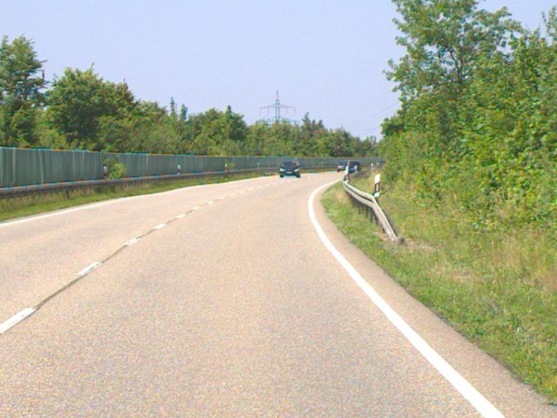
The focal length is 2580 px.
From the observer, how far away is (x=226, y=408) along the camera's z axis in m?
16.1

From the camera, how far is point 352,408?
640 inches

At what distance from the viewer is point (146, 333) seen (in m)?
22.8

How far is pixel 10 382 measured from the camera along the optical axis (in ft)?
57.2

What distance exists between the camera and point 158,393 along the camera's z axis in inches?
671

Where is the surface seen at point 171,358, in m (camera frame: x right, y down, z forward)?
(-0.83, 1.15, 20.01)

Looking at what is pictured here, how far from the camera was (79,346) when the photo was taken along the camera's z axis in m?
20.8

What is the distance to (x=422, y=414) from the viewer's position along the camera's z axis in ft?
52.7

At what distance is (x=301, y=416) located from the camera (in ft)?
51.2

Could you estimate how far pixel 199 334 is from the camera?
75.2 ft

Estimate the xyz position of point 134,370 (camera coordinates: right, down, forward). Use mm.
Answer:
(-1039, 1158, 18540)

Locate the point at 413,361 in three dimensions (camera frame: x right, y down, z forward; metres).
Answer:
(1.04, 1.17, 19.89)

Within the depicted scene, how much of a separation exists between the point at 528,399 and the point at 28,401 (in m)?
3.35
